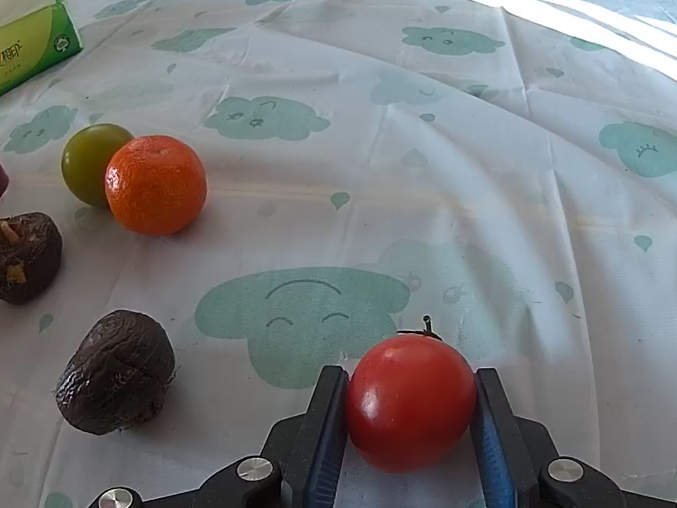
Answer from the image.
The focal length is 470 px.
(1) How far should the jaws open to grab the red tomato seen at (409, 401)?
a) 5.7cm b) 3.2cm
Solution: b
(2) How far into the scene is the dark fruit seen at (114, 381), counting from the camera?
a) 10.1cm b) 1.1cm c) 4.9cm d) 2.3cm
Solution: a
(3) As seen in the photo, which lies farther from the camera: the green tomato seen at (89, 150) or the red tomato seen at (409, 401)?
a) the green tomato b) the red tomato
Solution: a
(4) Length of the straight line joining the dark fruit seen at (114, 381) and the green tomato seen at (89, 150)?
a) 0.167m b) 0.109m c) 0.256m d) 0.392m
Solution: b
